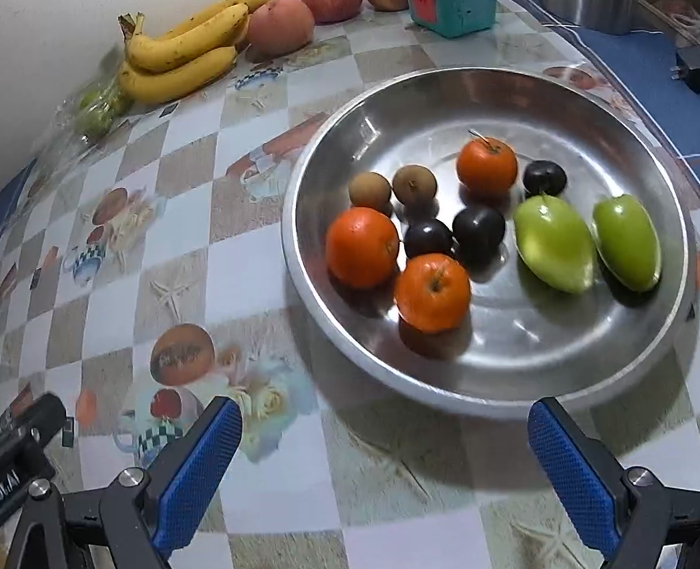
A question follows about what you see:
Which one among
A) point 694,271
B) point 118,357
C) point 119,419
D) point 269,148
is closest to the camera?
point 694,271

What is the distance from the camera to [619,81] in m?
0.231

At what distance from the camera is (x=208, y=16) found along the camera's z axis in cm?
32.7

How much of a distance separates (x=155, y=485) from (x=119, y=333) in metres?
0.208

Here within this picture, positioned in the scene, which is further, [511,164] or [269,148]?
[269,148]

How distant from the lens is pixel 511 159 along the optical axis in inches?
7.17

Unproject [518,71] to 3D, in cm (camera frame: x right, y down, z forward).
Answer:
(11.6, -15.4, 20.8)

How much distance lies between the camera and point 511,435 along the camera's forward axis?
150mm

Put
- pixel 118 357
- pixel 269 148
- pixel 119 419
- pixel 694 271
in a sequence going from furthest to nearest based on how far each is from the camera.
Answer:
pixel 269 148
pixel 118 357
pixel 119 419
pixel 694 271

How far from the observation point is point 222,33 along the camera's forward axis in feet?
1.039

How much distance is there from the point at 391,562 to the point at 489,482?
6.1cm

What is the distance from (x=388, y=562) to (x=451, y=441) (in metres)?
0.068

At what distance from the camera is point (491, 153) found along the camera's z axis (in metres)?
0.182

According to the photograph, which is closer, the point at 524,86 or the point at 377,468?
the point at 377,468

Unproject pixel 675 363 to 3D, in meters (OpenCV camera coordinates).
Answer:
(0.178, 0.042, 0.137)

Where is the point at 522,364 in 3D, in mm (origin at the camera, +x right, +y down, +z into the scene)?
(84, 39, 161)

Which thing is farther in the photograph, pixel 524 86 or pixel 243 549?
pixel 524 86

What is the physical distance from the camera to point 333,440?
0.169 m

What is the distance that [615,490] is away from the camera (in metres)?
0.054

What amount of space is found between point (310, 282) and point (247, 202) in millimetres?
112

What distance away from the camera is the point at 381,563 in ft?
0.446

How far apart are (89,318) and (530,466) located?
12.83 inches

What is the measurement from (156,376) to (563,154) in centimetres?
30.9
